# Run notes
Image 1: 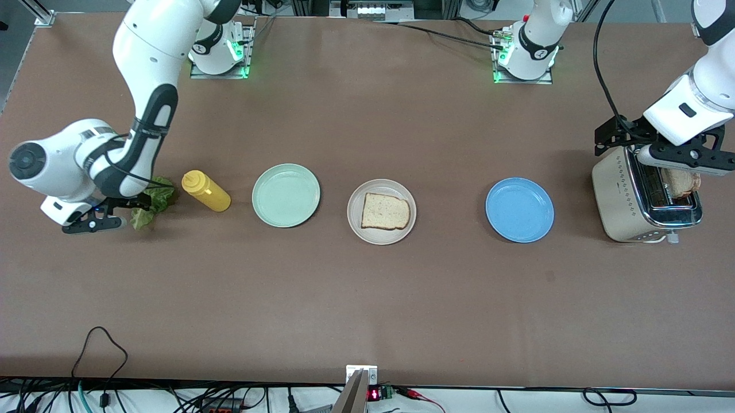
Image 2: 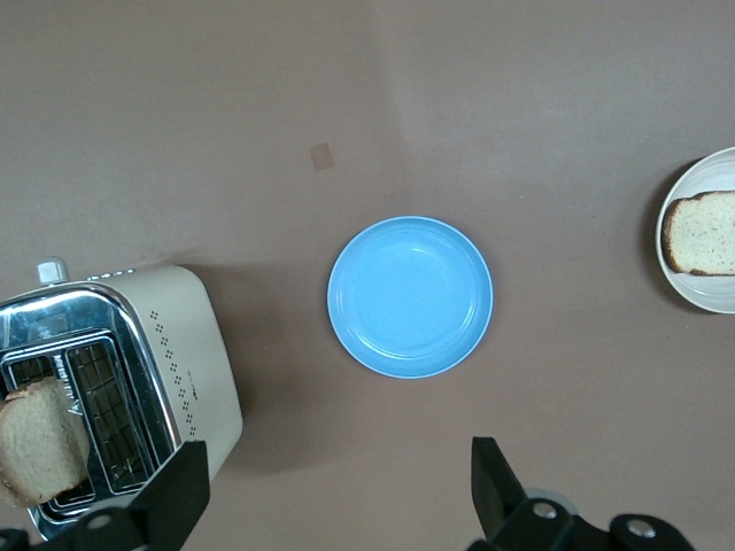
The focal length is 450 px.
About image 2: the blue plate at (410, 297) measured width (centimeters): 20.0
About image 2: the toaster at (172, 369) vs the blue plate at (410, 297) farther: blue plate
